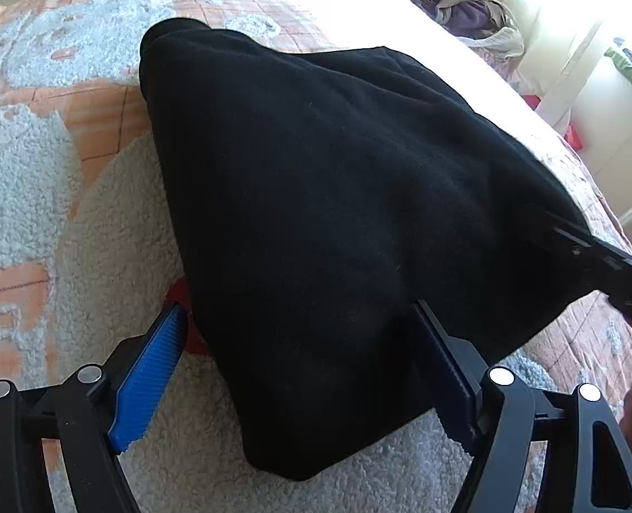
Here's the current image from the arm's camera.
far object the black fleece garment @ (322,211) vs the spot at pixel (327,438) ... the black fleece garment @ (322,211)
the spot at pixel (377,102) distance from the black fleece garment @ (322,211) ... 8.6 cm
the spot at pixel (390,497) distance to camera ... 12.2 cm
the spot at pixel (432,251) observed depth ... 13.7 cm
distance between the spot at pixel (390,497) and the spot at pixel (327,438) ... 6.4 cm
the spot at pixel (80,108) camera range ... 17.9 cm
